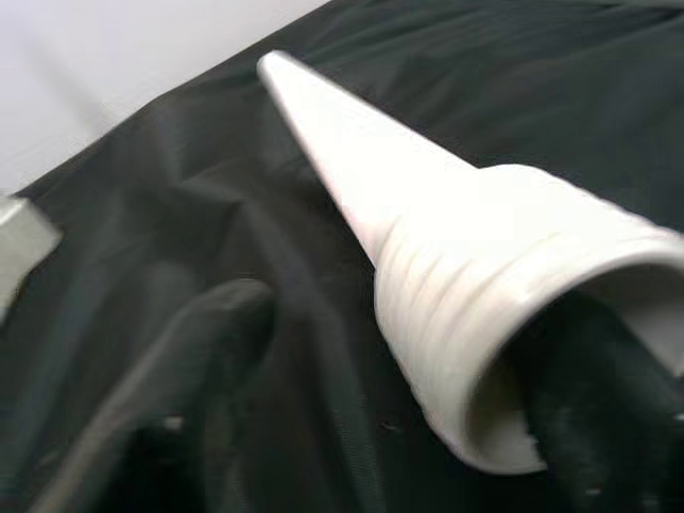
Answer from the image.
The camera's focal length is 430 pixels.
(1) Is the point at (574,248) further back in the scene than the point at (449,203)? Answer yes or no.
Solution: no
(2) Which is further into the scene, the point at (233,354) or the point at (20,65)? Answer in a sentence.
Solution: Given the point at (233,354) and the point at (20,65), the farther one from the lens is the point at (20,65).
(3) Which sits further from the lens, the point at (382,421) or the point at (409,277)? Answer in a sentence.
Solution: Given the point at (409,277) and the point at (382,421), the farther one from the lens is the point at (382,421).
(4) camera to the loose leg @ (429,224) distance pls
Tell me briefly.
Solution: Measured from the camera, the loose leg @ (429,224) is 3.3in away.
(5) Please estimate how far the point at (670,313) lies from the loose leg @ (429,224). Tell me briefly.
Solution: The point at (670,313) and the loose leg @ (429,224) are 1.7in apart.
(6) From where this photo was taken, how far away is the point at (670,313)? Answer in a sentence.
Solution: The distance between the lens and the point at (670,313) is 2.9in.
(7) From the point at (20,65), how far is the point at (382,421)? Answer in a sentence.
Solution: distance from the point at (20,65) to the point at (382,421) is roughly 21.2in
